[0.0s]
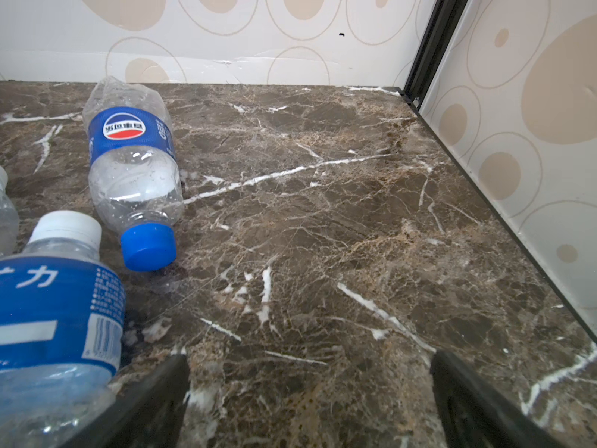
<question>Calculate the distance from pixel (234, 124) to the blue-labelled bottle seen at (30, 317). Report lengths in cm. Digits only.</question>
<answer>24.4</answer>
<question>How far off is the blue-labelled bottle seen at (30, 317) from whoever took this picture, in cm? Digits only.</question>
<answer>10.4</answer>
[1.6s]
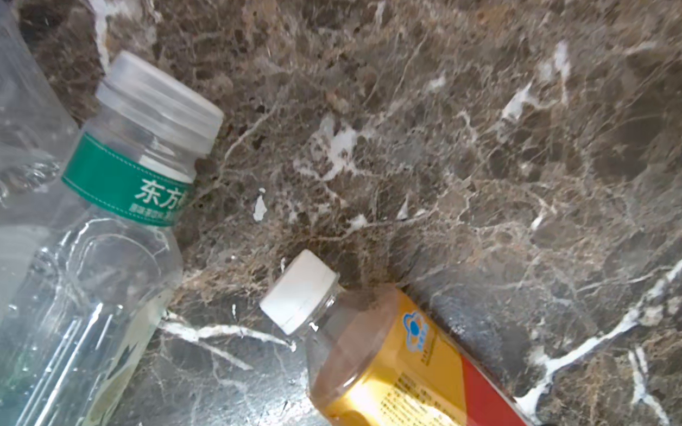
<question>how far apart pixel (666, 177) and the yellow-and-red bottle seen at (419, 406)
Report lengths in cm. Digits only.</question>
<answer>17.2</answer>
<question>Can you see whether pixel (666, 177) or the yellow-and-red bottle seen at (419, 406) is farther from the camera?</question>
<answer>pixel (666, 177)</answer>
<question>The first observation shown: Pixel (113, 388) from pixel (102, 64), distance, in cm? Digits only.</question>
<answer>39.7</answer>
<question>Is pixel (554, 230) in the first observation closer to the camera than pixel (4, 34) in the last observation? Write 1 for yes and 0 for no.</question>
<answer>0</answer>
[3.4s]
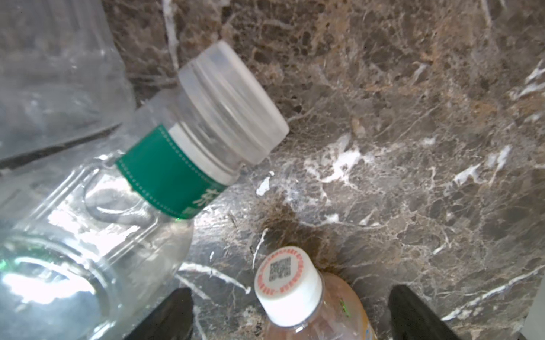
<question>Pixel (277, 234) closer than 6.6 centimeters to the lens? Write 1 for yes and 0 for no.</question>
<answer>0</answer>
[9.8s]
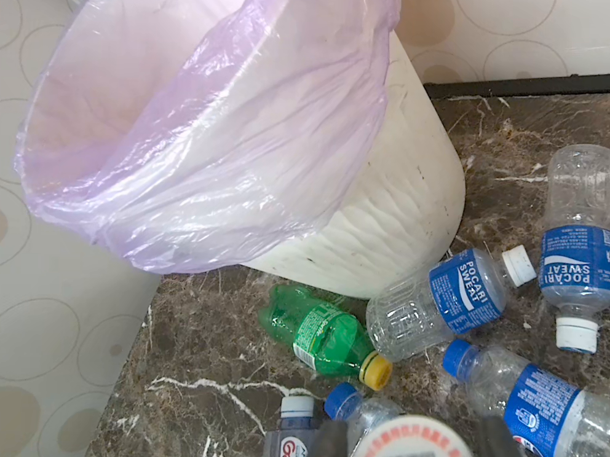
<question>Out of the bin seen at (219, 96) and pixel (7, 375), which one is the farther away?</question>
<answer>pixel (7, 375)</answer>
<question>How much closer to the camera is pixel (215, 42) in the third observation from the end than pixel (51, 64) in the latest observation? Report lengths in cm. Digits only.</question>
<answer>20.2</answer>
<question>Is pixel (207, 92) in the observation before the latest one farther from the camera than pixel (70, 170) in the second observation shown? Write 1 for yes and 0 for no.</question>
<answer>0</answer>
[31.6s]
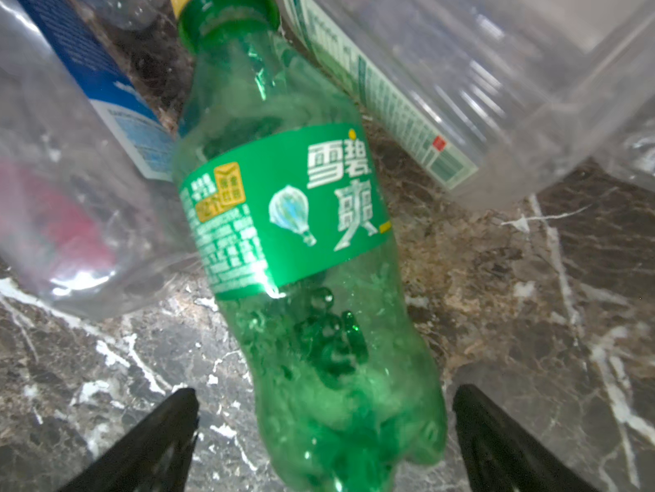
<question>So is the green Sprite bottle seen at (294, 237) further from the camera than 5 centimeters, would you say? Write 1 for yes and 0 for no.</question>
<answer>1</answer>
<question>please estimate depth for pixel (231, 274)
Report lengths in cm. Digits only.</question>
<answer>7.0</answer>
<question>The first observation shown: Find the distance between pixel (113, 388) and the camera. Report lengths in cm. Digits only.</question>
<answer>14.1</answer>
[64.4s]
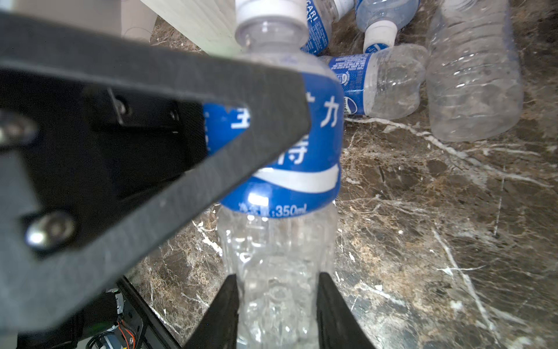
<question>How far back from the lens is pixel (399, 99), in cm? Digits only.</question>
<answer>17.0</answer>
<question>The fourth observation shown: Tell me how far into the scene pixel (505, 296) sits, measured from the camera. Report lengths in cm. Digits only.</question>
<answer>33.4</answer>
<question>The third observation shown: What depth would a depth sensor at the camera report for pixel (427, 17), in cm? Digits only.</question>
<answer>11.9</answer>
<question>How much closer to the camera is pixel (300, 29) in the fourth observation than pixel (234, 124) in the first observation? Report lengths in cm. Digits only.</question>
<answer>9.3</answer>
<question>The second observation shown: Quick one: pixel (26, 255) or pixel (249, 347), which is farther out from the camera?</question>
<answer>pixel (249, 347)</answer>
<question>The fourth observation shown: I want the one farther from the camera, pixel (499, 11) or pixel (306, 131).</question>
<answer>pixel (499, 11)</answer>
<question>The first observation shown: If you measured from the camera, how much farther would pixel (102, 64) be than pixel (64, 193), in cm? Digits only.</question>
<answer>13.6</answer>
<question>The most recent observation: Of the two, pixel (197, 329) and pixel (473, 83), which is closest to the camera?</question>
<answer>pixel (197, 329)</answer>
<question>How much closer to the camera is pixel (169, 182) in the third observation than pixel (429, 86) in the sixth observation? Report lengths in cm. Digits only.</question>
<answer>9.5</answer>
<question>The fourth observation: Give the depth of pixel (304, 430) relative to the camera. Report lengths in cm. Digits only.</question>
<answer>41.9</answer>
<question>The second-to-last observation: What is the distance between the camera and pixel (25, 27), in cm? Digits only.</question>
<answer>8.1</answer>
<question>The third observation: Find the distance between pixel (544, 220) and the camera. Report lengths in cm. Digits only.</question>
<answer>18.5</answer>
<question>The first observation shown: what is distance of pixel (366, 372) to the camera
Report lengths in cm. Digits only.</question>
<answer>15.5</answer>
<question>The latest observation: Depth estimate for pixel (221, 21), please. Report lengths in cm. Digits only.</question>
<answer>25.8</answer>
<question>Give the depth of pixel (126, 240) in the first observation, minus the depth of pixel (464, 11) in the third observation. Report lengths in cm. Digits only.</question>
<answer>3.8</answer>
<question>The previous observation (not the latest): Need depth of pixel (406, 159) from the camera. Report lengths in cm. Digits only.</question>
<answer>11.8</answer>
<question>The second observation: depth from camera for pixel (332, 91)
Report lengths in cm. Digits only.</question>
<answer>17.7</answer>
